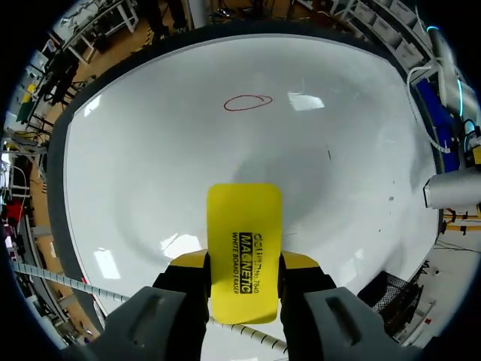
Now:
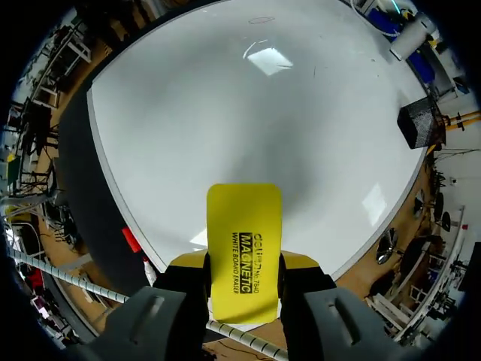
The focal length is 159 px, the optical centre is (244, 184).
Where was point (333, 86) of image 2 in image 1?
hidden
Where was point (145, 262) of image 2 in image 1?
[94, 300]
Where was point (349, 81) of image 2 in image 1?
[315, 256]
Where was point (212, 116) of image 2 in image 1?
[133, 257]
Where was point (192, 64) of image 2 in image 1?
[127, 177]
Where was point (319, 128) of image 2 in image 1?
hidden
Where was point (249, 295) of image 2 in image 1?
moved
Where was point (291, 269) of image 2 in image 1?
on the gripper
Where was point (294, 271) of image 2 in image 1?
on the gripper
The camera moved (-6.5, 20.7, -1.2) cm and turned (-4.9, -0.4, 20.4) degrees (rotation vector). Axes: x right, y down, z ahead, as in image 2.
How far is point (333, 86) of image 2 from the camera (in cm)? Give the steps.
Same point in image 1: hidden, so can't triangulate
Depth by eye ≈ 17.7 cm
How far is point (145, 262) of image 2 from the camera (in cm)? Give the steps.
Same point in image 1: (94, 300)
Lens distortion: too large to triangulate
Depth by eye ≈ 17.1 cm
